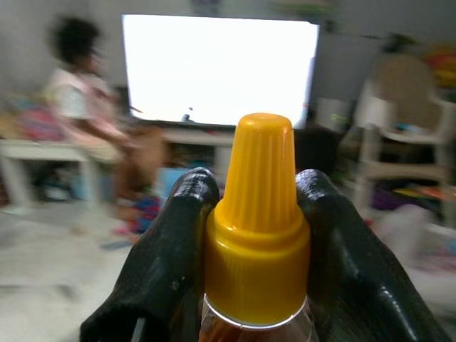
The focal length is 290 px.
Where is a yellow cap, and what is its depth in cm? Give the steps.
Position in the image: (258, 233)
Edges: (207, 219), (305, 219)
Span in the image = 305 - 207 = 98 px
Physical span ≈ 2.4 cm
Depth = focal length · physical span / span in the image = 290 · 2.4 / 98 = 7.1 cm
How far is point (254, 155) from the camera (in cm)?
6.6
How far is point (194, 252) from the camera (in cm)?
6.2
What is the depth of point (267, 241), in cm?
6.4
